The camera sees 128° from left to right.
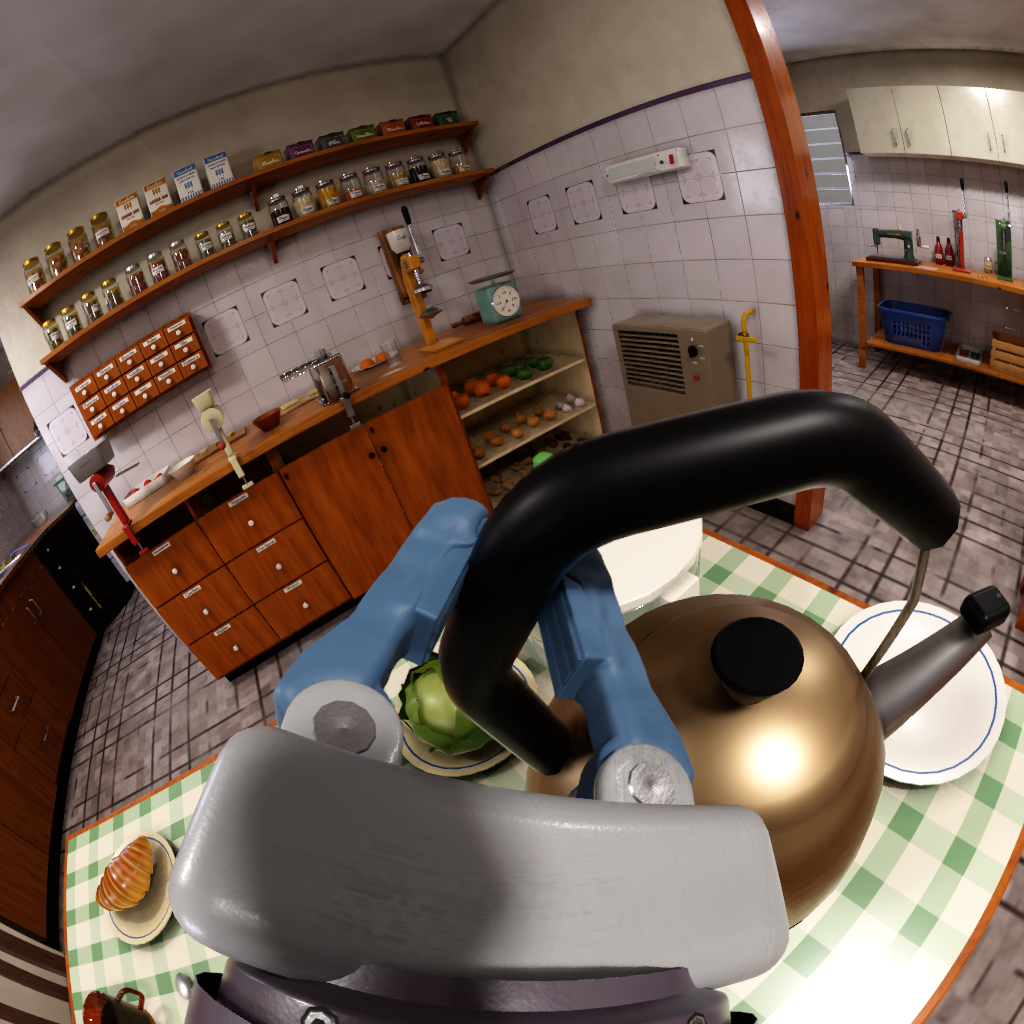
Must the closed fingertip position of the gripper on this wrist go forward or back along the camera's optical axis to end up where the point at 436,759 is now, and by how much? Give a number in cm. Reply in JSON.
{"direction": "forward", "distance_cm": 31.4}

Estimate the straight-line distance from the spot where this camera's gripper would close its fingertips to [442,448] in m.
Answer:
1.813

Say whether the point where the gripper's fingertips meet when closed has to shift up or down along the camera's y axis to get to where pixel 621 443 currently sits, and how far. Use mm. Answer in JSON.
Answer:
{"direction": "up", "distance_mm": 23}

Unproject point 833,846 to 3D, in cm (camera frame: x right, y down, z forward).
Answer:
(10.7, 11.1, 9.7)

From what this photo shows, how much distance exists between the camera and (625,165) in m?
1.297

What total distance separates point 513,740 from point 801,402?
0.123 metres

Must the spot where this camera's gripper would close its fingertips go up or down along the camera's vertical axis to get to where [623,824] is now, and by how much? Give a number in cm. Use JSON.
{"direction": "down", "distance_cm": 2.6}

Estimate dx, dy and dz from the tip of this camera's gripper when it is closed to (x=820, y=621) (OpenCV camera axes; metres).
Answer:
(0.360, 0.118, 0.319)

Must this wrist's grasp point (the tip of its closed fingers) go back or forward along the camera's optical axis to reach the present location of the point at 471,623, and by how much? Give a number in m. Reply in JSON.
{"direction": "back", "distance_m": 0.020}

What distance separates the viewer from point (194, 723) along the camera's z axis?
1556mm

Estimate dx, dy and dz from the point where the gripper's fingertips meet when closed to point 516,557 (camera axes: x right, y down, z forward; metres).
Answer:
(0.001, -0.001, -0.034)

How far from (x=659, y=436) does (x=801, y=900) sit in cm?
16.9

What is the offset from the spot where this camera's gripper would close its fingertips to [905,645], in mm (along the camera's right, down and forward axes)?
(438, 138, 240)

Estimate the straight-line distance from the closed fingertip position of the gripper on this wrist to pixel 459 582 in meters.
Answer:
0.029

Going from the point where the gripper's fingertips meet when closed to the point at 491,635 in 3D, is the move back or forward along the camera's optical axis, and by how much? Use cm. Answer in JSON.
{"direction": "back", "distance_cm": 2.1}

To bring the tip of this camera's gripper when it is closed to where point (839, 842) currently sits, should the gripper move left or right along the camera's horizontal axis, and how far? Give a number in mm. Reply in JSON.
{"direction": "right", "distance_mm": 111}

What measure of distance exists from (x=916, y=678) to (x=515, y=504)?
0.631 feet

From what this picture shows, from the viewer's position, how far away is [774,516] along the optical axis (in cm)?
168.0

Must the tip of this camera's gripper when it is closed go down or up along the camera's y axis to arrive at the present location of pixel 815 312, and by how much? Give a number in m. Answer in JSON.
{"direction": "up", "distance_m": 0.624}

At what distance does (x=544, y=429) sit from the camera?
7.164 feet
